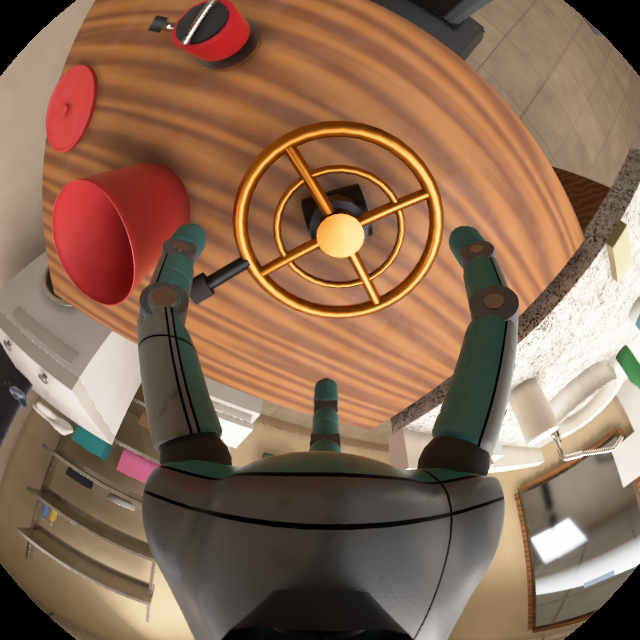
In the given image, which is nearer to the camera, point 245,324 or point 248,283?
point 248,283

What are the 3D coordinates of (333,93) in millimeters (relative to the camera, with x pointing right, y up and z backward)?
(14, 240, -177)

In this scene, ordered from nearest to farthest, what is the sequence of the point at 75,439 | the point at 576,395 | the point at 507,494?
the point at 576,395, the point at 75,439, the point at 507,494

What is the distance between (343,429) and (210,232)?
2.497 meters

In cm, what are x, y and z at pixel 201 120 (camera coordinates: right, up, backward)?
(-13.8, 23.2, -19.0)

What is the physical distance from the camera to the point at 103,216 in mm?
221

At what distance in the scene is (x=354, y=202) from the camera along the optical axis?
22.8 cm

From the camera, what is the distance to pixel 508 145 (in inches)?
7.19

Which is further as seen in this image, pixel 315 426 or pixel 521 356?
pixel 521 356

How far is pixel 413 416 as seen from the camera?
55.4cm

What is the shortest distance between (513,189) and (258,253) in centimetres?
36.4

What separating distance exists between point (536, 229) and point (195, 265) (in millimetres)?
522

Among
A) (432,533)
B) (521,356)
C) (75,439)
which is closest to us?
(432,533)

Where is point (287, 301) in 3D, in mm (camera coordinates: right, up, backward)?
(-37, 21, -272)

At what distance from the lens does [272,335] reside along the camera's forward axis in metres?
0.400

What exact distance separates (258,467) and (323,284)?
239 mm

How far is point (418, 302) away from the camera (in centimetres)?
34.7

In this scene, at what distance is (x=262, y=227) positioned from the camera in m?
0.283

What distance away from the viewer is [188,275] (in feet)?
0.277

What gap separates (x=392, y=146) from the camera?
0.536 ft

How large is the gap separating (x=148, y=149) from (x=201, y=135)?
8.3 cm

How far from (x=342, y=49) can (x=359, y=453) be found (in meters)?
2.999

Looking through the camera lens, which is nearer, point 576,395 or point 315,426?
point 315,426
